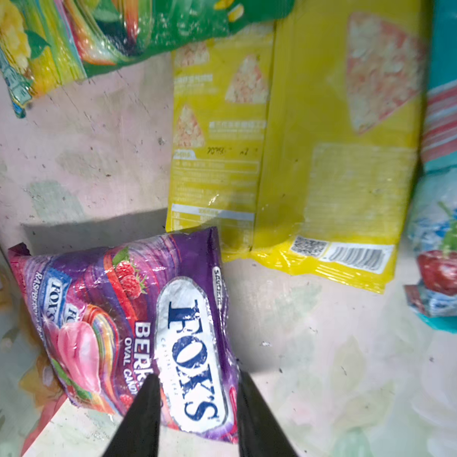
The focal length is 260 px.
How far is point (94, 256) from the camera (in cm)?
14.7
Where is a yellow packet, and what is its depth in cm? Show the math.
Position in the image: (316, 178)
Edges: (266, 129), (419, 148)
Apparent span = √((419 - 266)² + (148 - 129)²) = 154 px
Actual span ≈ 6.5 cm
Distance from the camera = focal length × actual span / apparent span = 260 × 6.5 / 154 = 11.0 cm
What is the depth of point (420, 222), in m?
0.115
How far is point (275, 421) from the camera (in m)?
0.069
